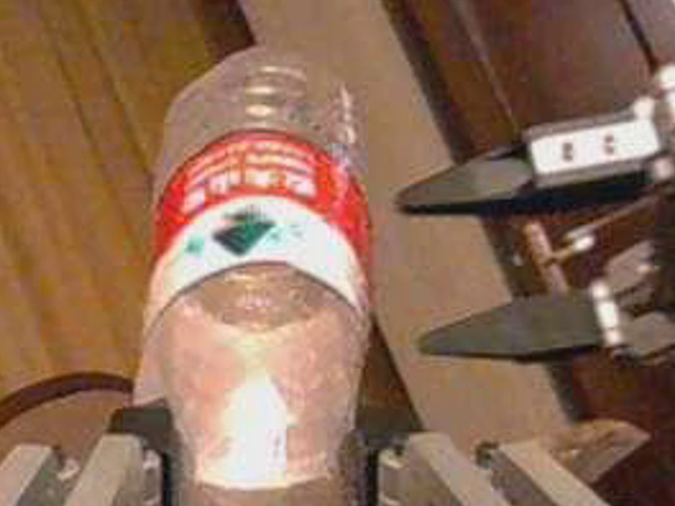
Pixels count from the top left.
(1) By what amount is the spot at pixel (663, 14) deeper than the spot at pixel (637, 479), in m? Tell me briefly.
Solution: Estimated 1.82 meters.
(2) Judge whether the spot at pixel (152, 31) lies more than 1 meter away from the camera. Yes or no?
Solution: Yes.
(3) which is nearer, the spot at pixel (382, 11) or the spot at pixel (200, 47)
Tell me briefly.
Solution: That's the spot at pixel (382, 11).
